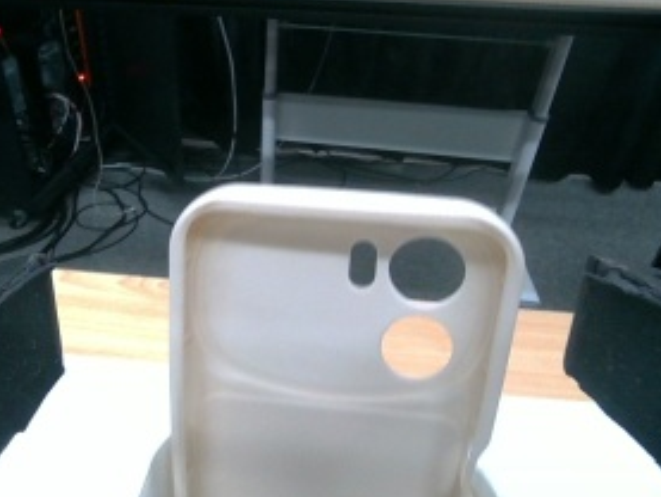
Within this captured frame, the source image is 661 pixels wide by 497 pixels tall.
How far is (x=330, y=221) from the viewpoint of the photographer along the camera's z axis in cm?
12.4

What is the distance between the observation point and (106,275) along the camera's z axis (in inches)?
14.46

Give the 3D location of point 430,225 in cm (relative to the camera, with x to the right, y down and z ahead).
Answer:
(2.3, -0.5, 12.3)

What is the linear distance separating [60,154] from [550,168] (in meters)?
1.798

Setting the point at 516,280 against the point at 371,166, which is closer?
the point at 516,280

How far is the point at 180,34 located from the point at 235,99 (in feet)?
0.870

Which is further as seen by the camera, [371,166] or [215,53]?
[371,166]

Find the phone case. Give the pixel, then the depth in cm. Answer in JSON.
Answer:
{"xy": [344, 378], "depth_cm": 14.0}

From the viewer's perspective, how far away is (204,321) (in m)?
0.134

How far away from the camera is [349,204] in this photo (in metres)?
0.123

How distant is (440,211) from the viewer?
12.2 cm

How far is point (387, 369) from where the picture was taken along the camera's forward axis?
0.139m

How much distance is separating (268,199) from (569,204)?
2.057 metres

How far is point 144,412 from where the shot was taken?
0.259 metres

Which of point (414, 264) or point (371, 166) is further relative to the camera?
point (371, 166)

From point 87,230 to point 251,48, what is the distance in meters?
0.776

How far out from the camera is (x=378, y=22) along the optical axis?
34.72 inches

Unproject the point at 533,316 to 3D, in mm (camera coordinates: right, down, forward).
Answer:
(139, 48, 378)
